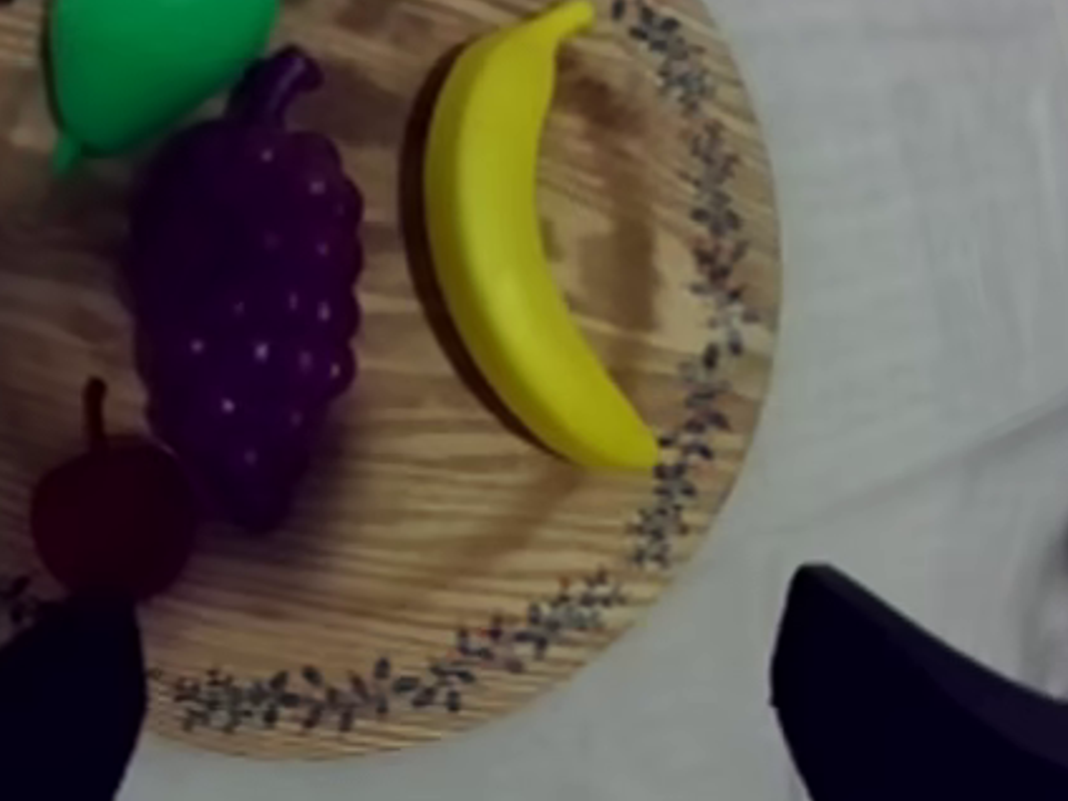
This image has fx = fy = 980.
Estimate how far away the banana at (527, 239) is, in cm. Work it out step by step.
Real size ≈ 13.3 cm
Endpoints: (497, 30), (558, 452)
Size in pixels = √((558 - 497)² + (452 - 30)²) = 426 px
Distance = focal length · real size / size in pixels = 980 · 13.3 / 426 = 30.6 cm
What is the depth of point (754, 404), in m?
0.335
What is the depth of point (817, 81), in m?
0.344
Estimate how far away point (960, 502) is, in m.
0.378
